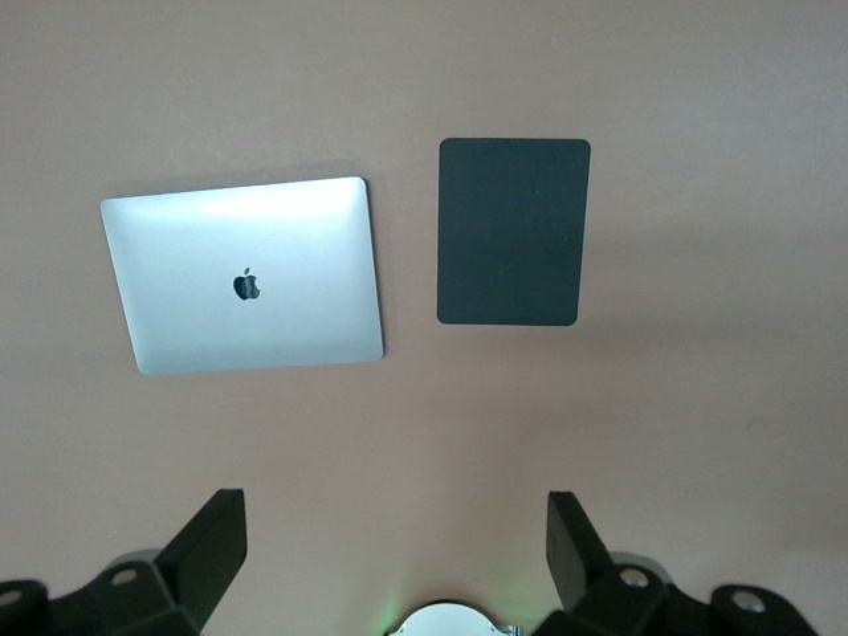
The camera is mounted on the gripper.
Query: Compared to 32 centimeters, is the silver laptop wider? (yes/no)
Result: no
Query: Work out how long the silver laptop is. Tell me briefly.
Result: Looks like 30.7 centimeters.
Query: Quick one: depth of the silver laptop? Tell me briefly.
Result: Estimated at 59.5 centimeters.
